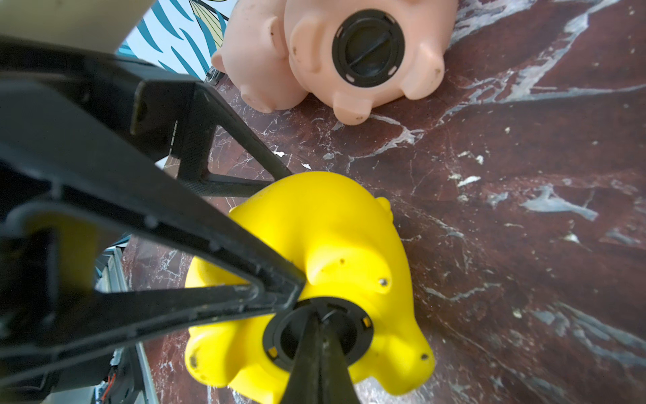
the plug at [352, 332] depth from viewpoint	9.0 centimetres.
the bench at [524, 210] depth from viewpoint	12.1 centimetres.
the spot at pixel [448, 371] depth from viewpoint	11.9 centimetres.
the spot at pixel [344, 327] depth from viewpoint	8.9 centimetres.
